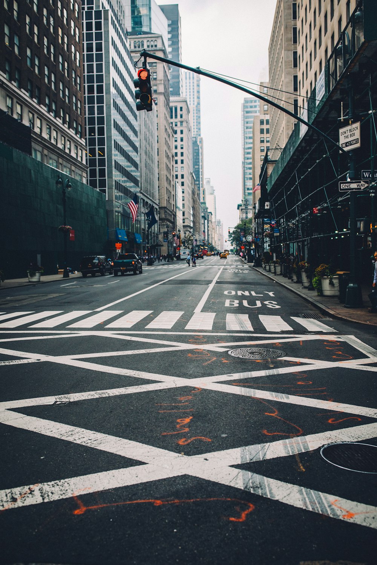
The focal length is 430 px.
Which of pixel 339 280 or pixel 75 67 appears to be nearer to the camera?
pixel 339 280

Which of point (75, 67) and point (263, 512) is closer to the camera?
point (263, 512)

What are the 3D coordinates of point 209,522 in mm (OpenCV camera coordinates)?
(143, 1672, 2979)

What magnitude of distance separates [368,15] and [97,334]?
42.7ft

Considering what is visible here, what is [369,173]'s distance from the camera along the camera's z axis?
13.6m

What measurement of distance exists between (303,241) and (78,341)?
23143mm

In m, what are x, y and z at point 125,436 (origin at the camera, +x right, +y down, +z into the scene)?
(-0.66, 1.60, 4.45)

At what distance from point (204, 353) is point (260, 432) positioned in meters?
3.97

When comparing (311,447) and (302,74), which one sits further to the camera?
(302,74)

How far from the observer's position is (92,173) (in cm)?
7712

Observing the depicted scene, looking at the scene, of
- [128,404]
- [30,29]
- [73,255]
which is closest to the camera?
[128,404]

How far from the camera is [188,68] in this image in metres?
12.3

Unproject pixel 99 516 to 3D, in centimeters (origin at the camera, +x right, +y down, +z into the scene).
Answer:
(-63, 167, 305)

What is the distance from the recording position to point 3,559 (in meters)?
2.64

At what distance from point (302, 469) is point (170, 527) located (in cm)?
136

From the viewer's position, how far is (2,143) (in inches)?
1453

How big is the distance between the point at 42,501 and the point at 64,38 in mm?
64834

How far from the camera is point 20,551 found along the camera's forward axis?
2.72m

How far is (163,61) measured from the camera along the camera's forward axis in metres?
12.2

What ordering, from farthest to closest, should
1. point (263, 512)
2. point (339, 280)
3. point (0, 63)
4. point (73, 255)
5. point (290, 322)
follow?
point (73, 255)
point (0, 63)
point (339, 280)
point (290, 322)
point (263, 512)

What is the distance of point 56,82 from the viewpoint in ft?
175

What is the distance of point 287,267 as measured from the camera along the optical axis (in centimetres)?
3241

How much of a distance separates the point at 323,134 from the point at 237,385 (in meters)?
10.0
